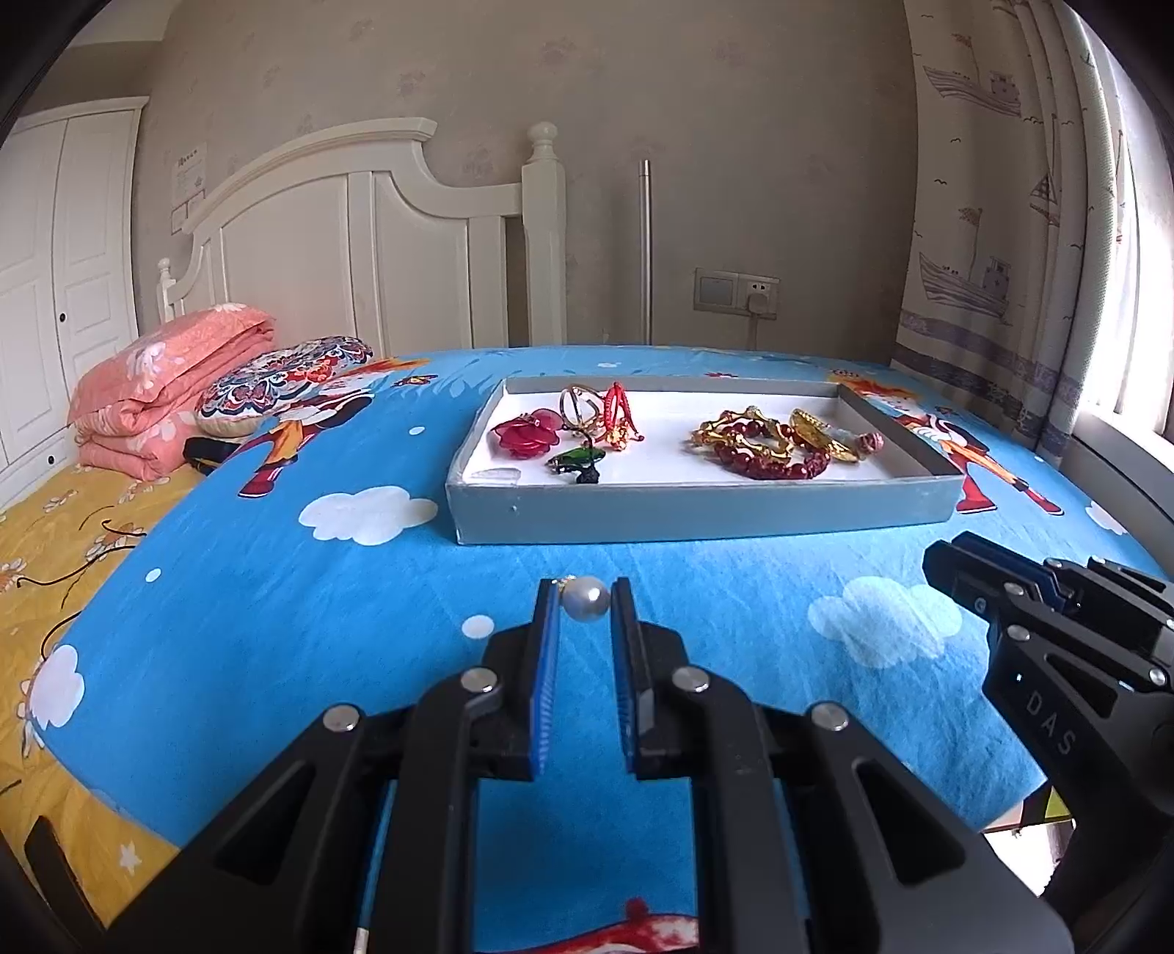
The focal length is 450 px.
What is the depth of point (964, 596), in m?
0.11
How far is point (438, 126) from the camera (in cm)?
74.1
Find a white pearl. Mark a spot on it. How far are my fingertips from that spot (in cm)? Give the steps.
Where the fingertips would meet: pixel (584, 601), depth ≈ 13.1 cm
White pearl: pixel (585, 599), depth ≈ 12.3 cm
Ahead = object depth - fingertip depth = 12.3 - 13.1 = -0.8 cm
Right of the fingertips ≈ 0.0 cm
Down from the fingertips ≈ -0.3 cm
Total distance = sqrt(ahead^2 + right^2 + down^2) = sqrt((-0.8)^2 + 0.0^2 + (-0.3)^2) = 0.9 cm
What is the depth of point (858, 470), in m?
0.27
